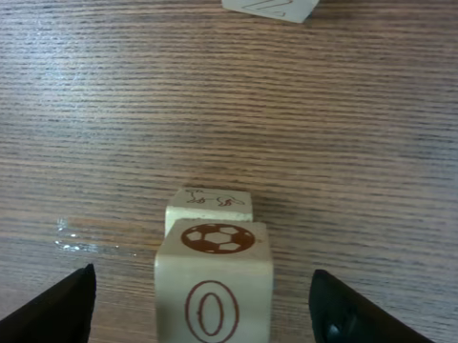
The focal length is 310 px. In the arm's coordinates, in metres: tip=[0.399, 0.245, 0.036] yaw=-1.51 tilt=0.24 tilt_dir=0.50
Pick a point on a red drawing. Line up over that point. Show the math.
Red drawing: at (210, 289)
Going straight down, the gripper lands at: (201, 284)
Offset right in the picture ≈ 0.003 m
Offset up in the picture ≈ 0.006 m
Picture right, in the arm's axes = (cos(yaw), sin(yaw)) = (cos(-1.51), sin(-1.51)) = (0.061, -0.998)
Picture up, in the arm's axes = (-sin(yaw), cos(yaw)) = (0.998, 0.061)
Move = offset right × picture right + offset up × picture up = 0.003 × (0.061, -0.998) + 0.006 × (0.998, 0.061) = (0.006, -0.003) m
New position = tip + move = (0.399, 0.245) + (0.006, -0.003) = (0.405, 0.242) m
Distance to move = √(0.006² + (-0.003)²) = 0.007 m
Lined up before moving (within 0.02 m)? 0.007 < 0.02, so yes
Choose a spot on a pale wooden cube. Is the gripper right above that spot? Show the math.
Pale wooden cube: at (215, 261)
Going straight down, the gripper lands at: (201, 284)
Offset right in the picture ≈ 0.005 m
Offset up in the picture ≈ 0.013 m
Picture right, in the arm's axes = (cos(yaw), sin(yaw)) = (cos(-1.51), sin(-1.51)) = (0.061, -0.998)
Picture up, in the arm's axes = (-sin(yaw), cos(yaw)) = (0.998, 0.061)
Move = offset right × picture right + offset up × picture up = 0.005 × (0.061, -0.998) + 0.013 × (0.998, 0.061) = (0.013, -0.004) m
New position = tip + move = (0.399, 0.245) + (0.013, -0.004) = (0.412, 0.241) m
Distance to move = √(0.013² + (-0.004)²) = 0.014 m
Lined up (within 0.02 m)? 0.014 < 0.02, so yes
